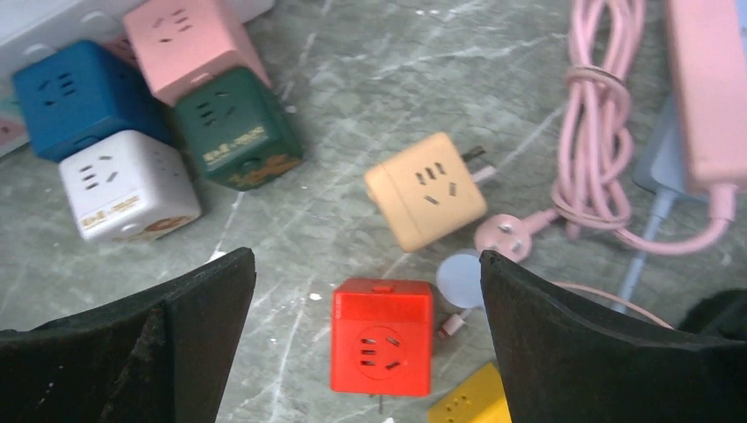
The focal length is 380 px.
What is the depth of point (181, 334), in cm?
9.5
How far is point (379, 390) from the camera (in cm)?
22.0
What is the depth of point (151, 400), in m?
0.083
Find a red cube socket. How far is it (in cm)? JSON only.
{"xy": [382, 308], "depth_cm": 22.1}
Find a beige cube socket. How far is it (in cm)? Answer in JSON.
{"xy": [424, 191], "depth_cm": 22.4}
